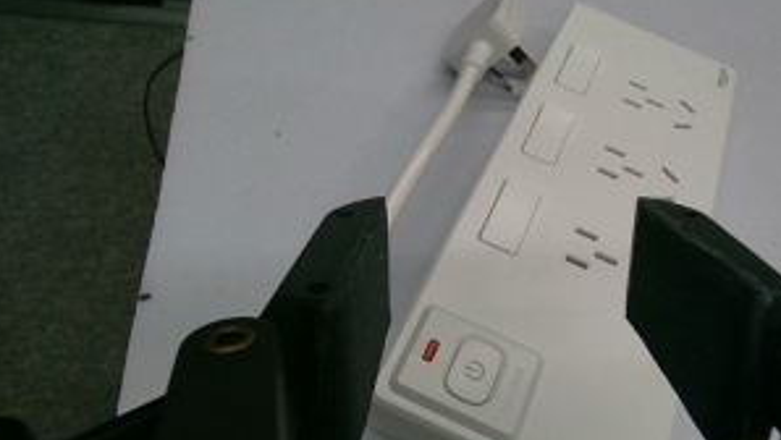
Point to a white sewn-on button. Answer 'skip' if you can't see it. skip
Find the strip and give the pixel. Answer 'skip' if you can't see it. (611, 171)
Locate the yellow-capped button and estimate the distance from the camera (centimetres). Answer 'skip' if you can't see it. skip
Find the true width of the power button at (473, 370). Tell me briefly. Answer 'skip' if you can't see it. Just about 1.3 centimeters.
